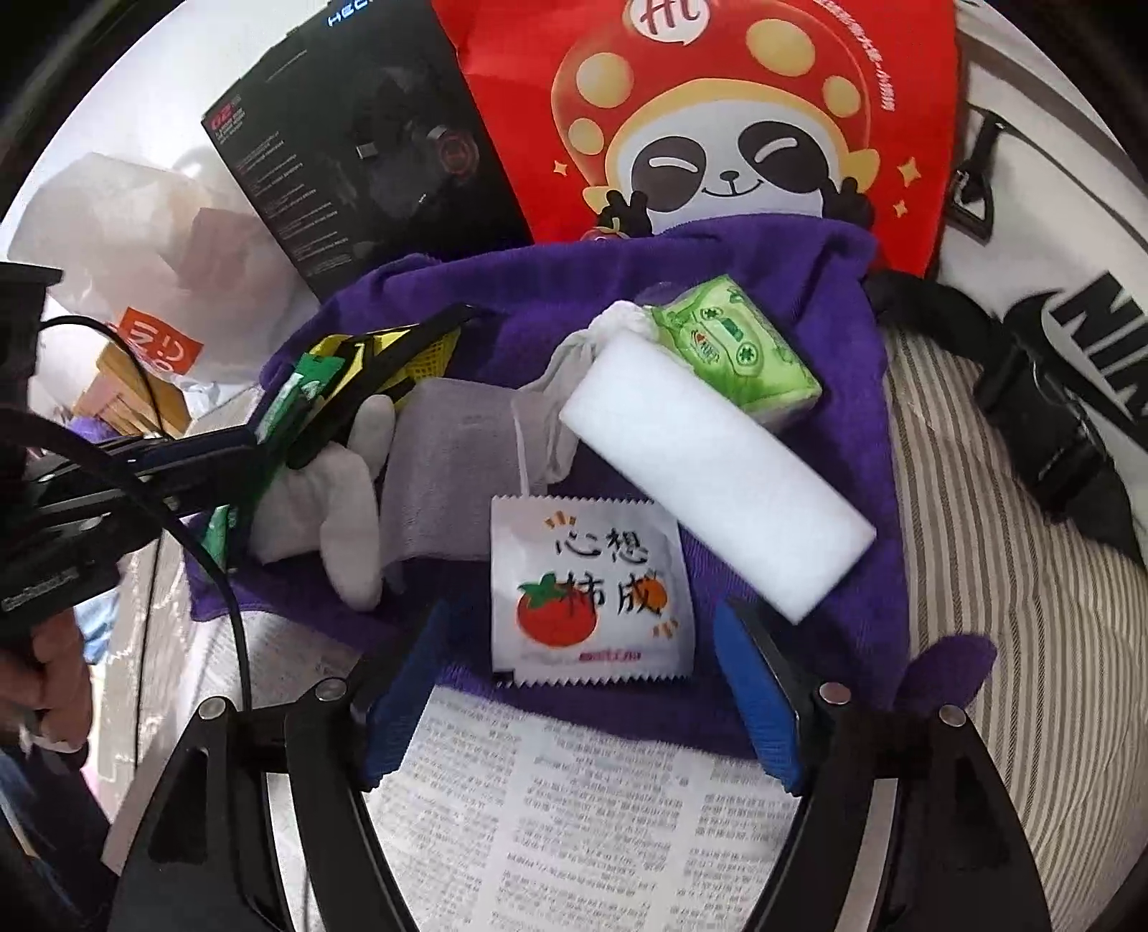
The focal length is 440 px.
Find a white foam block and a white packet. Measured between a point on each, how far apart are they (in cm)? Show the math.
White foam block: pixel (647, 416), depth ≈ 10.6 cm
White packet: pixel (587, 577), depth ≈ 12.9 cm
Gap across the image ≈ 4.6 cm
Depth gap = 12.9 − 10.6 = 2.3 cm
Total distance = √(gap across the image² + depth gap²) = √(4.6² + 2.3²) = 5.1 cm
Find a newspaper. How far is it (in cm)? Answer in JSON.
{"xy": [511, 820], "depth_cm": 11.7}
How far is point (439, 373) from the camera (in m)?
0.220
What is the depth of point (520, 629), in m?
0.119
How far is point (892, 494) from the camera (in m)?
0.107
